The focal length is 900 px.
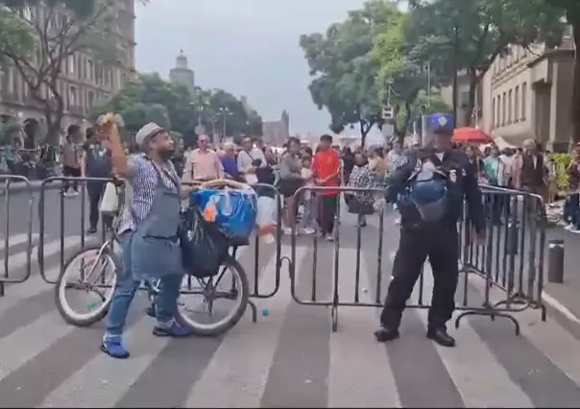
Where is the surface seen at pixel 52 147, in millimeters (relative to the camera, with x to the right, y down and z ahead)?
(-10536, -2533, 39719)

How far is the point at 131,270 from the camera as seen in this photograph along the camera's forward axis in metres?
6.73

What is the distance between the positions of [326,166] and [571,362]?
343 inches

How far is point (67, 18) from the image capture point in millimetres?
43875

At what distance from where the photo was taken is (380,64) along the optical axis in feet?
188

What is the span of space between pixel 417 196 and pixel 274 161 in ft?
62.4

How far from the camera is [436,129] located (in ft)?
22.7

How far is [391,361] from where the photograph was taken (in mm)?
6742

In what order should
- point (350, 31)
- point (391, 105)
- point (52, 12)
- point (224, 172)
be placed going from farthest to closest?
point (350, 31)
point (391, 105)
point (52, 12)
point (224, 172)

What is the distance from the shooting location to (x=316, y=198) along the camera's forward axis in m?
13.2

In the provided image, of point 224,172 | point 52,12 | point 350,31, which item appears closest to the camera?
point 224,172

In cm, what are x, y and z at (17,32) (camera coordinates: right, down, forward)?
(-1206, -764, 3969)

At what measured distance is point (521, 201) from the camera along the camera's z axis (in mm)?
8469

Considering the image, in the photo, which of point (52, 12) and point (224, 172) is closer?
point (224, 172)

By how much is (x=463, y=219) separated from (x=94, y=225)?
729 centimetres

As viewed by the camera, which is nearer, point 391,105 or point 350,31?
point 391,105

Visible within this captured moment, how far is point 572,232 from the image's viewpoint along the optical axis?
1708cm

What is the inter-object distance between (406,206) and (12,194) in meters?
5.31

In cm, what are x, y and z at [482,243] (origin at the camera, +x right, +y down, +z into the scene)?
(164, 33, 762)

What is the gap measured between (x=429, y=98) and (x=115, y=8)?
18.5 metres

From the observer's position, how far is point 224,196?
7.34 metres

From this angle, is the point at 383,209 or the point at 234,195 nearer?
the point at 234,195

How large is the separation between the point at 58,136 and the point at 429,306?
4107 centimetres
